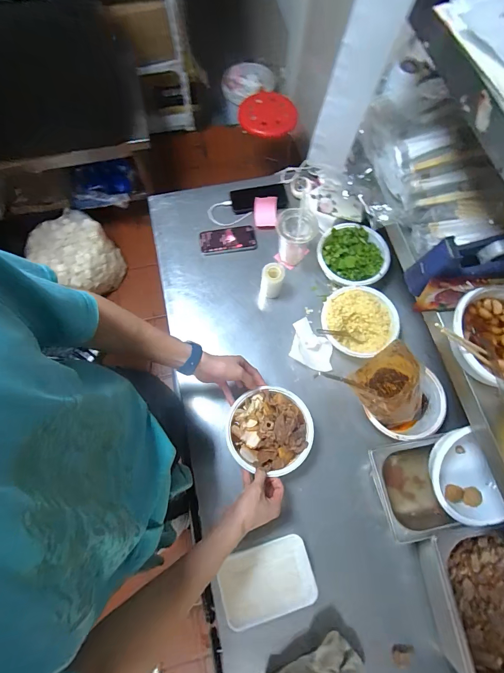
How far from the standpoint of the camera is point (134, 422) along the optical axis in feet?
1.498

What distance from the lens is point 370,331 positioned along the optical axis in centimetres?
79.6

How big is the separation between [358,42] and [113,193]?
1385mm

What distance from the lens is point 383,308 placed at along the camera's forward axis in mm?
797

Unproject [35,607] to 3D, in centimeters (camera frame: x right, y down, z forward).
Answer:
(-14.8, 18.5, 23.3)

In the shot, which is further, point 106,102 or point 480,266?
point 106,102

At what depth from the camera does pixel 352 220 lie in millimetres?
851

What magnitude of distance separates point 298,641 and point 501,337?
2.090 ft

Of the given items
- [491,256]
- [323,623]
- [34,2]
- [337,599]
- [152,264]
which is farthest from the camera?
[152,264]

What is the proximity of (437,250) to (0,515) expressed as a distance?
0.594 meters

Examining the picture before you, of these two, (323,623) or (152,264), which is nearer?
(323,623)

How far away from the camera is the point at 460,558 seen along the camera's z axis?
2.099 ft

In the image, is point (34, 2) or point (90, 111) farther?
point (90, 111)

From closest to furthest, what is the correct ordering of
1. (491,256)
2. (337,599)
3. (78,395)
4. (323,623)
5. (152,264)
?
(78,395) < (491,256) < (323,623) < (337,599) < (152,264)

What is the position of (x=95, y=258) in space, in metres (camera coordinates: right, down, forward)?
(-0.707, -0.352, 1.540)

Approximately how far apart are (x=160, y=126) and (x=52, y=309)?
7.366 feet

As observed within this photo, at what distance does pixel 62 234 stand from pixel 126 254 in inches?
12.32

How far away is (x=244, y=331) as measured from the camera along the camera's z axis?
0.819 m

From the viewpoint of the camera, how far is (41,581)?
240 mm

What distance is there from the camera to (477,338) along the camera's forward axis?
53.2cm

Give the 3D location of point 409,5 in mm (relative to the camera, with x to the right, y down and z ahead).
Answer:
(217, -454, 468)

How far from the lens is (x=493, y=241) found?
524mm

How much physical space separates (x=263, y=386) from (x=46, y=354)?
450 millimetres
